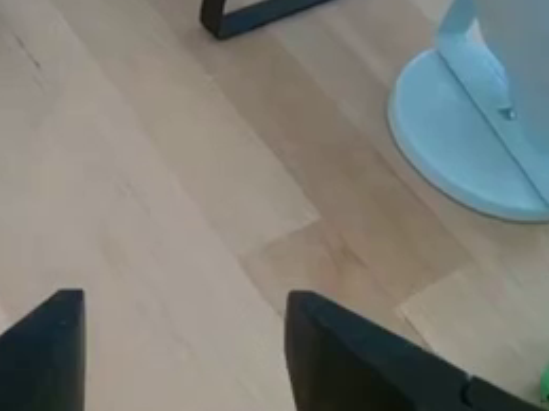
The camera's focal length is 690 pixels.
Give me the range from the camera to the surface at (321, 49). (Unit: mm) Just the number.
374

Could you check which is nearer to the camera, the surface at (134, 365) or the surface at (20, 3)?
surface at (134, 365)

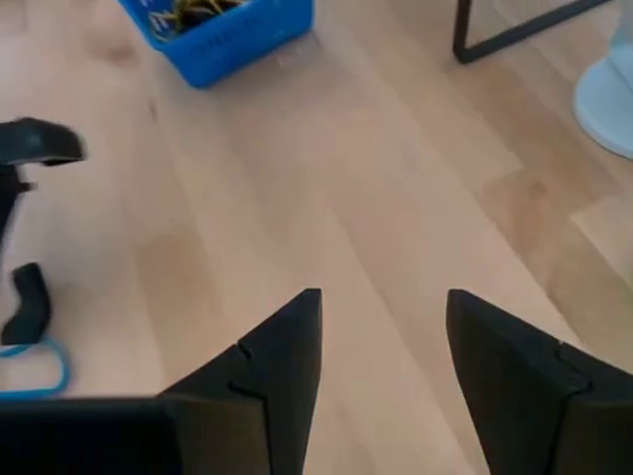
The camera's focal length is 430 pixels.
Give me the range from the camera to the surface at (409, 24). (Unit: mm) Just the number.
387

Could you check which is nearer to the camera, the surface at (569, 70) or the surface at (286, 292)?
surface at (286, 292)

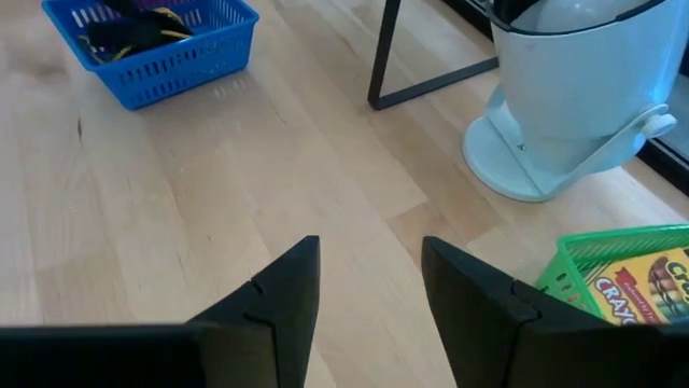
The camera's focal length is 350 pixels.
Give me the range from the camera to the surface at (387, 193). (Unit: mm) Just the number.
301

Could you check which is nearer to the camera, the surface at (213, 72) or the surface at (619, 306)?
surface at (619, 306)

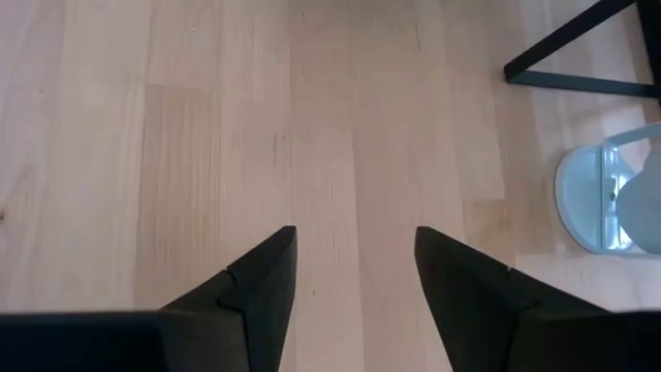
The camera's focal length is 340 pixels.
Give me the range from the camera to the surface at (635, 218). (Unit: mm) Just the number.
274

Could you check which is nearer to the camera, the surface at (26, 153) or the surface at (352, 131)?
surface at (26, 153)

